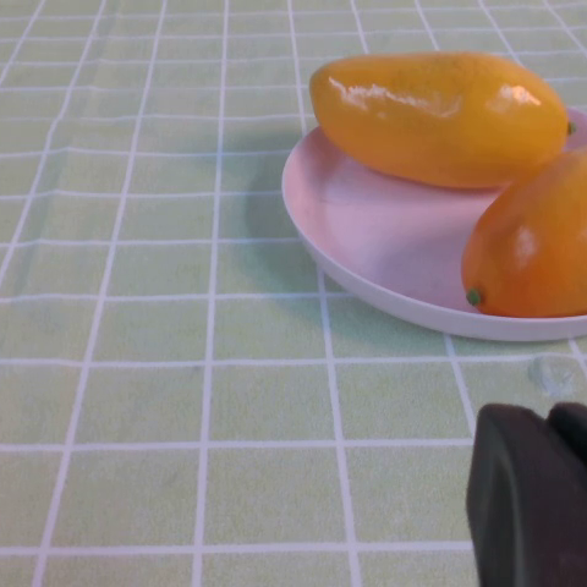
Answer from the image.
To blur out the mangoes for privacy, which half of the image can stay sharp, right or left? left
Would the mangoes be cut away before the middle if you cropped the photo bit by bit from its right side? yes
